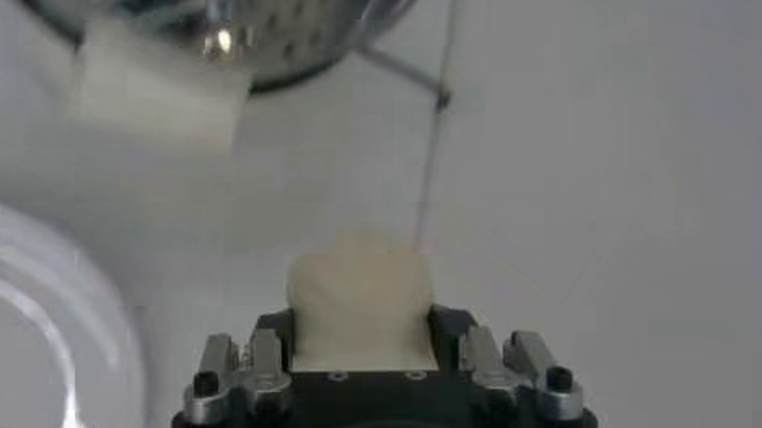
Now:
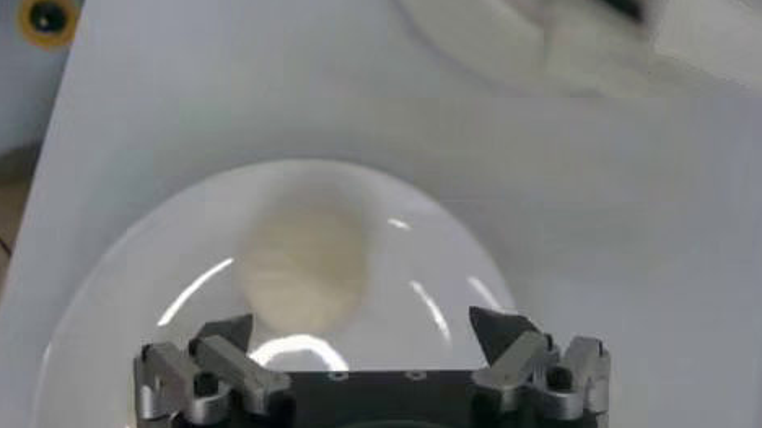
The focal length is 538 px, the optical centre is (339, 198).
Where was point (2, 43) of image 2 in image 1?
out of view
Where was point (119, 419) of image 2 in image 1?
out of view
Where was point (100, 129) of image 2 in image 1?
out of view
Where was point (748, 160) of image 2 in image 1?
[377, 170]
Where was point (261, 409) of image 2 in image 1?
on the gripper
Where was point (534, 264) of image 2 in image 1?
[167, 268]
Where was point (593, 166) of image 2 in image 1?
[226, 179]
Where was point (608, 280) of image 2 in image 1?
[243, 279]
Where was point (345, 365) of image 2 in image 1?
out of view
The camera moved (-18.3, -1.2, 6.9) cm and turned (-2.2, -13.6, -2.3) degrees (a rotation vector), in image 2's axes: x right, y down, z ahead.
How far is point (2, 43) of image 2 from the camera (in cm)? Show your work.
Same point in image 1: out of view, so can't triangulate
Estimated depth ≈ 77.3 cm
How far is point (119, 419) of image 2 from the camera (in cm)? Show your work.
Same point in image 1: out of view, so can't triangulate
Estimated depth ≈ 32.0 cm
